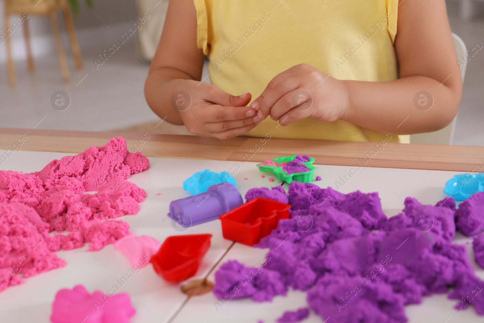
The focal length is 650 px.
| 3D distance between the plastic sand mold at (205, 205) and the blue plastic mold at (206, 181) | 6.2 centimeters |
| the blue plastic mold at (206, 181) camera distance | 64.0 centimeters |
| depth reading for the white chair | 86.2 centimeters |
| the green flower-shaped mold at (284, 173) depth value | 64.4 centimeters |
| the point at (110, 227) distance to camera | 56.6 centimeters |
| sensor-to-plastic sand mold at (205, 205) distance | 58.1 centimeters |
